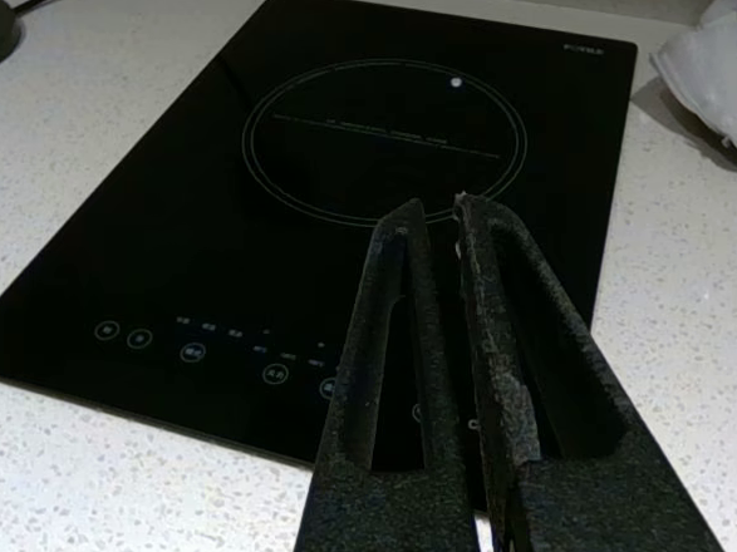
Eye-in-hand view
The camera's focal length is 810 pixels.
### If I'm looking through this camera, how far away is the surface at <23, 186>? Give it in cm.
Estimated at 51.8 centimetres.

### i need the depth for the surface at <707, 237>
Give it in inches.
It's about 18.8 inches away.

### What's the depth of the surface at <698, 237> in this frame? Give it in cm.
Its depth is about 47.7 centimetres.

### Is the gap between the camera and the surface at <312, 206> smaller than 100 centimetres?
yes

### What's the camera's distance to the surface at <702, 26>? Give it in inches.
22.7 inches or so.

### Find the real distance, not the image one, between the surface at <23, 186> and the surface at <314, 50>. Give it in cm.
It comes to 23.5 centimetres.

